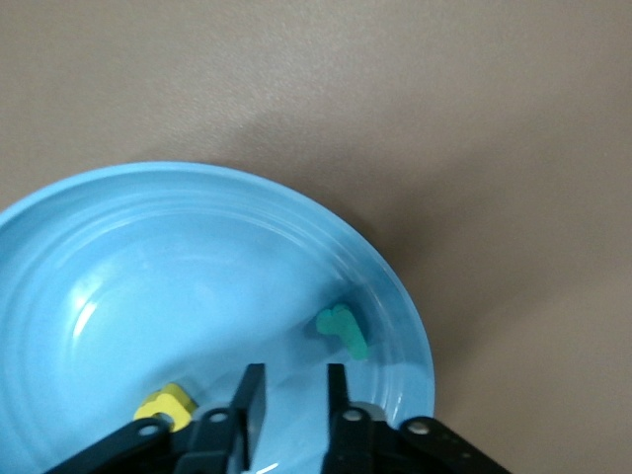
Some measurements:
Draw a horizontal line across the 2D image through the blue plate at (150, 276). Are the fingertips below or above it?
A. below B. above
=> A. below
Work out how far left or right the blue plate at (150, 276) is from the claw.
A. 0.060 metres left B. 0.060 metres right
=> A. 0.060 metres left
